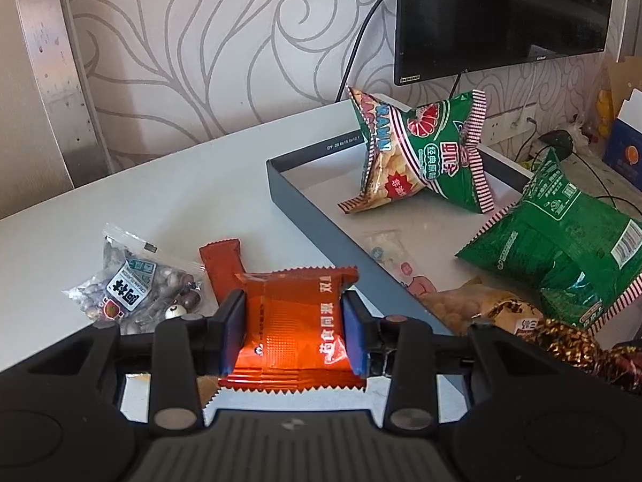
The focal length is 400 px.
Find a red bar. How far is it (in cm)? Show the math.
Pixel: (223, 267)
Edges: (208, 276), (242, 263)
Span in pixels = sqrt((242 - 208)^2 + (276 - 263)^2) = 36 px
True span: about 2.6 cm
Distance = focal length * true span / span in pixels = 400 * 2.6 / 36 = 28.9 cm
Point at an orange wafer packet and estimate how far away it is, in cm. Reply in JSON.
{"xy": [292, 325], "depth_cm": 13.9}
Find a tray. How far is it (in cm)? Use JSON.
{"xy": [323, 230], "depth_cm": 28.2}
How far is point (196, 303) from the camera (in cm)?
25.9
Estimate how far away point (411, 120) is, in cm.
29.3
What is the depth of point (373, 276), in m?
0.241
